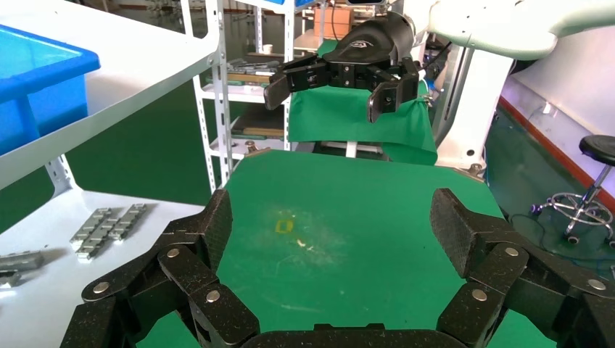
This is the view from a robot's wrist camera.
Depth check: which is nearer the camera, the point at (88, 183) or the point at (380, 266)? The point at (380, 266).
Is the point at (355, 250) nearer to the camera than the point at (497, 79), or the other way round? The point at (355, 250).
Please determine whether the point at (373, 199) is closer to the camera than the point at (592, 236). Yes.
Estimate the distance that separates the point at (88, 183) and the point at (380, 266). Approx. 1.99m.
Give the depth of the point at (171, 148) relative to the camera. Approx. 2.25m.
